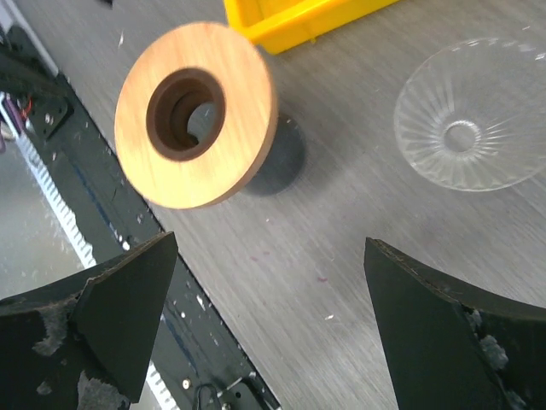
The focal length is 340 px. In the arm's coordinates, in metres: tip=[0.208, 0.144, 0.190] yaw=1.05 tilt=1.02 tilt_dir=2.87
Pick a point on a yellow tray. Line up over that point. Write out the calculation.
Yellow tray: pixel (277, 25)
Spot straight below the gripper: (340, 241)
Error right in the picture ≈ -0.039 m
Error up in the picture ≈ 0.181 m
Picture right, in the arm's axes = (cos(yaw), sin(yaw)) = (cos(1.05), sin(1.05)) = (0.498, 0.867)
Picture up, in the arm's axes = (-sin(yaw), cos(yaw)) = (-0.867, 0.498)
Move = error right × picture right + error up × picture up = -0.039 × (0.498, 0.867) + 0.181 × (-0.867, 0.498) = (-0.176, 0.056) m
New position = tip + move = (0.208, 0.144) + (-0.176, 0.056) = (0.032, 0.200) m
Length of the move = √((-0.176)² + 0.056²) = 0.185 m
Already lined up (within 0.02 m)? 0.185 ≥ 0.02, so no
